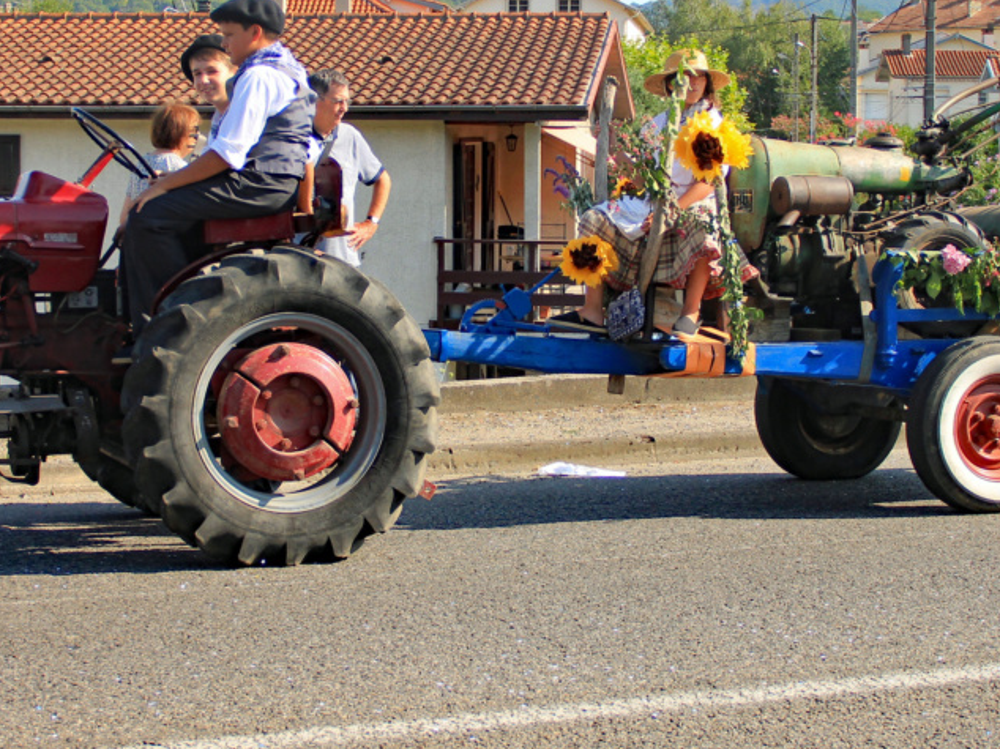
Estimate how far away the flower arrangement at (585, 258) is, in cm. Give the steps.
Edge pixels: (561, 261), (619, 261)
Physical span ~ 26.8 cm
Span in pixels = 619 - 561 = 58 px
Focal length ~ 1390 px
Distance from the camera = focal length * physical span / span in pixels = 1390 * 26.8 / 58 = 642.3 cm
